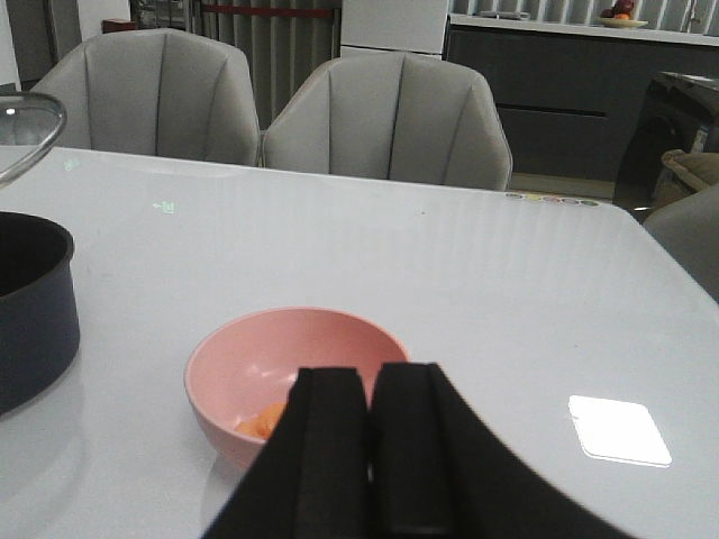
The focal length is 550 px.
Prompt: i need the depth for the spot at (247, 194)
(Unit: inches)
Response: 30.2 in

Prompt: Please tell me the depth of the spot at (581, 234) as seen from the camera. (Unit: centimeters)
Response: 71.9 cm

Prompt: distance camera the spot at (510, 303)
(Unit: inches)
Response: 21.5 in

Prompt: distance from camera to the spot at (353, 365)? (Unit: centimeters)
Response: 39.5 cm

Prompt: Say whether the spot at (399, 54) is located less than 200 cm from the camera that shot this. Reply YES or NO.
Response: YES

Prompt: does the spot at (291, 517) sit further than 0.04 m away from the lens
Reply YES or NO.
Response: YES

